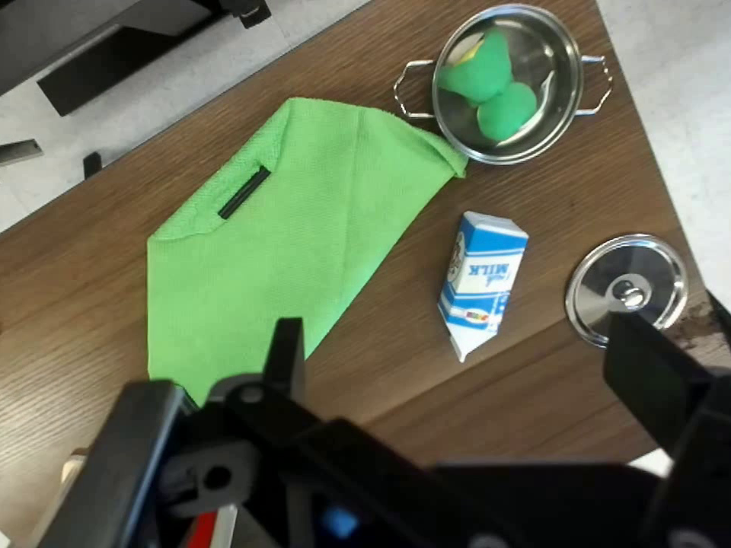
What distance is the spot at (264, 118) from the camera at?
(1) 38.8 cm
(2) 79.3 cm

(1)

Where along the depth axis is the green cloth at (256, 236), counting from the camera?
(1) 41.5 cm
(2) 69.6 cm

(1)

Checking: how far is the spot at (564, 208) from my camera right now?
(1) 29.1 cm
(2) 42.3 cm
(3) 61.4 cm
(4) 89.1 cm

(2)

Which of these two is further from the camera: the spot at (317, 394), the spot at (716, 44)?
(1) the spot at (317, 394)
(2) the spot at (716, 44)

(2)

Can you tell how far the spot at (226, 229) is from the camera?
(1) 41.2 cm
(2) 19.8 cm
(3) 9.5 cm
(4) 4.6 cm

(1)

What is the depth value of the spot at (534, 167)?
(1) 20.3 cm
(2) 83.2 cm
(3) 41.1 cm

(3)

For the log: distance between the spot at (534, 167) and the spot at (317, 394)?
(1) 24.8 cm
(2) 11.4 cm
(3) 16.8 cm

(1)

